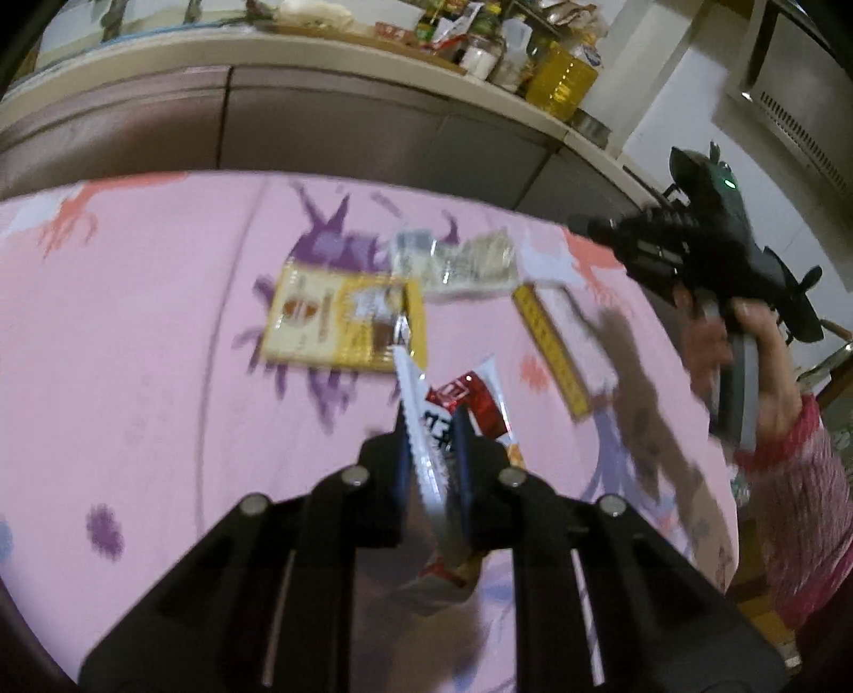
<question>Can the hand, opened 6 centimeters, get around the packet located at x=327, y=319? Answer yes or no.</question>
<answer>No</answer>
